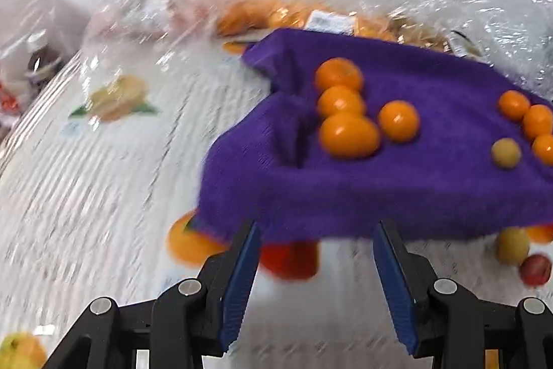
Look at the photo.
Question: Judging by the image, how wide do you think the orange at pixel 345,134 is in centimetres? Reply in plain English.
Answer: Measured across, the orange at pixel 345,134 comes to 4.3 centimetres.

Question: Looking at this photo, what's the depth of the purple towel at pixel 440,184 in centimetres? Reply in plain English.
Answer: The camera's distance to the purple towel at pixel 440,184 comes out to 16.6 centimetres.

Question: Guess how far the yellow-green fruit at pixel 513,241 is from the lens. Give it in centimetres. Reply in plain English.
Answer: Measured from the camera, the yellow-green fruit at pixel 513,241 is 16.5 centimetres away.

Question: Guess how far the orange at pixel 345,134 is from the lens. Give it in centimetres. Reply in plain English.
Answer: The distance between the lens and the orange at pixel 345,134 is 20.3 centimetres.

